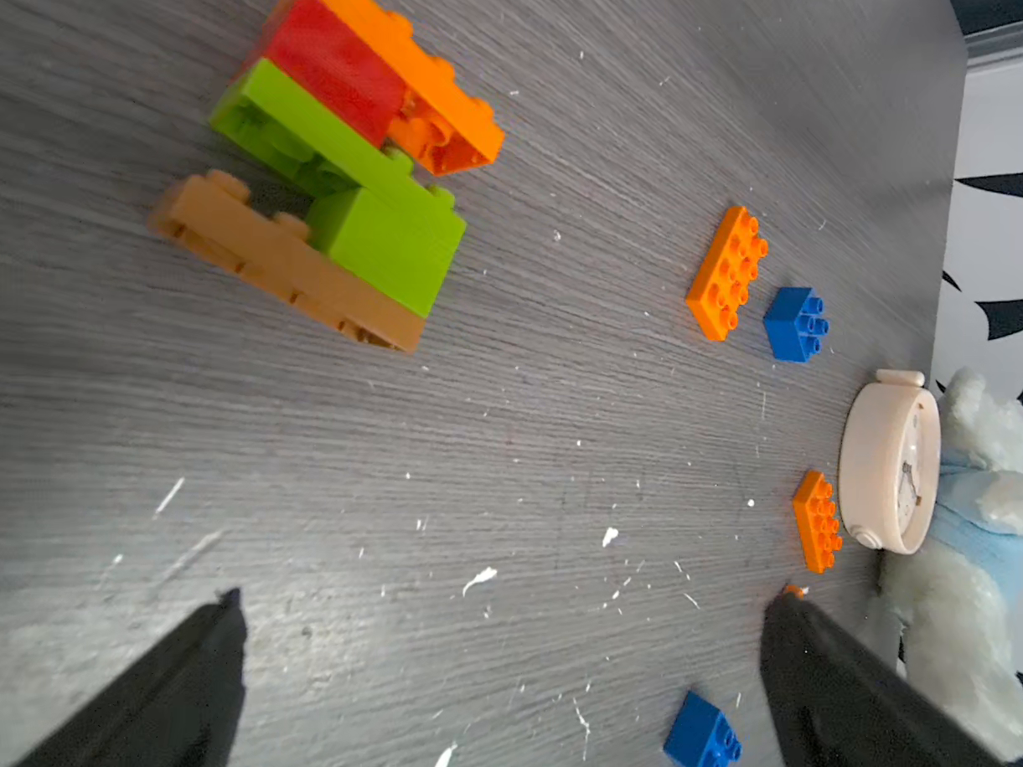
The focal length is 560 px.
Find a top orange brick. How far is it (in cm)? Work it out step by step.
Position in the image: (728, 270)
Endpoints: (703, 330), (754, 218)
Span in pixels = sqrt((754 - 703)^2 + (330 - 218)^2) = 123 px
Actual span: about 6.6 cm
Depth = focal length * actual span / span in pixels = 560 * 6.6 / 123 = 30.0 cm
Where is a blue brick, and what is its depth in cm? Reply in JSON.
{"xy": [700, 744], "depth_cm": 28.9}
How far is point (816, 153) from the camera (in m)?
0.39
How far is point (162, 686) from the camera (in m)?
0.08
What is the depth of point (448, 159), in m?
0.17
